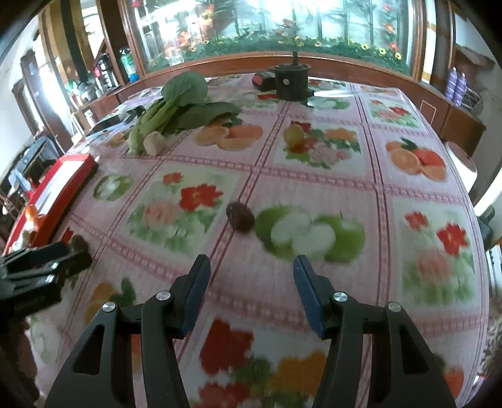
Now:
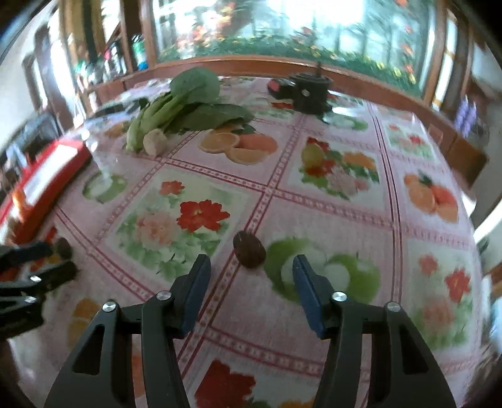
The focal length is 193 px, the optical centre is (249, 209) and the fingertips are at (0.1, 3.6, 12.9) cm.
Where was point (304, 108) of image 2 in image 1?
[287, 96]
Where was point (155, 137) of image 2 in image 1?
[154, 139]
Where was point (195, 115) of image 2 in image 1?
[188, 115]
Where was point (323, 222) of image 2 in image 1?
[307, 189]
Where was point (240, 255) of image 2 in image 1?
[233, 222]
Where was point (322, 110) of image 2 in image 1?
[305, 96]
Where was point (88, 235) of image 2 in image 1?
[101, 229]
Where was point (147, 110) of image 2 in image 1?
[144, 116]
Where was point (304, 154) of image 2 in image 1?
[286, 135]
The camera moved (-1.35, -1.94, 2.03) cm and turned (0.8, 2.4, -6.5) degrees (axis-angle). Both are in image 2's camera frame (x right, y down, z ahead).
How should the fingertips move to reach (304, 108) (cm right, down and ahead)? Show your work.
Match in image 1: (287, 96)
Lens distortion: significant, but it mostly cancels in the depth
With the camera's turn undone = (287, 96) rotated by (-0.8, -2.4, 6.5) degrees = (291, 105)
Shift in x = 291 - 304 = -13 px
Pixels from centre = 291 - 249 = 42 px
Depth = (focal length × move right - pixels from centre × move ahead) / shift = (193 × (-1.35) - 42 × 2.03) / (-13) = (-260.55 - 85.26) / (-13) = -345.81 / (-13) = 26.6 cm
Right of the camera ≈ 8.6 cm
Down from the camera ≈ -15.8 cm
From the fingertips = (right, down, depth) - fingertips = (8.6, -15.8, 26.6) - (0.1, 3.6, 12.9) = (8.5, -19.4, 13.7) cm
Is that point where the fingertips would close? no
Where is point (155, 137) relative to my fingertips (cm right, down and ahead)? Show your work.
Match in image 1: (154, 139)
Lens distortion: too large to triangulate
Estimated depth ≈ 18.6 cm
Right of the camera ≈ -10.5 cm
Down from the camera ≈ -7.9 cm
From the fingertips = (right, down, depth) - fingertips = (-10.5, -7.9, 18.6) - (0.1, 3.6, 12.9) = (-10.6, -11.5, 5.7) cm
Is that point where the fingertips would close? no
